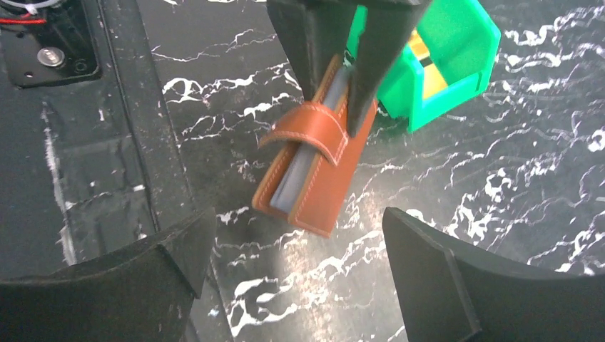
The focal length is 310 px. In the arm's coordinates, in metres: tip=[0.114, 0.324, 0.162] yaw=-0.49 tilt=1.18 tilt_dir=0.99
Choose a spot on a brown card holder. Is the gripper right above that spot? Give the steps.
Brown card holder: pixel (312, 125)
Going straight down, the gripper lands at: (282, 215)
Error right in the image ≈ 0.012 m
Error up in the image ≈ 0.044 m
Image right, in the arm's axes = (cos(yaw), sin(yaw)) = (cos(-0.49), sin(-0.49)) = (0.882, -0.471)
Image up, in the arm's axes = (-sin(yaw), cos(yaw)) = (0.471, 0.882)
Move = error right × image right + error up × image up = 0.012 × (0.882, -0.471) + 0.044 × (0.471, 0.882) = (0.031, 0.033) m
Target = tip + move = (0.114, 0.324) + (0.031, 0.033) = (0.145, 0.357) m
Length of the move = √(0.031² + 0.033²) = 0.045 m
Lined up (within 0.02 m)? 0.045 ≥ 0.02, so no
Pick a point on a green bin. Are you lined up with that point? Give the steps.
Green bin: pixel (459, 32)
Going straight down, the gripper lands at: (282, 215)
Error right in the image ≈ 0.205 m
Error up in the image ≈ 0.219 m
Image right, in the arm's axes = (cos(yaw), sin(yaw)) = (cos(-0.49), sin(-0.49)) = (0.882, -0.471)
Image up, in the arm's axes = (-sin(yaw), cos(yaw)) = (0.471, 0.882)
Move = error right × image right + error up × image up = 0.205 × (0.882, -0.471) + 0.219 × (0.471, 0.882) = (0.284, 0.097) m
Target = tip + move = (0.114, 0.324) + (0.284, 0.097) = (0.398, 0.421) m
Length of the move = √(0.284² + 0.097²) = 0.300 m
Lined up (within 0.02 m)? 0.300 ≥ 0.02, so no
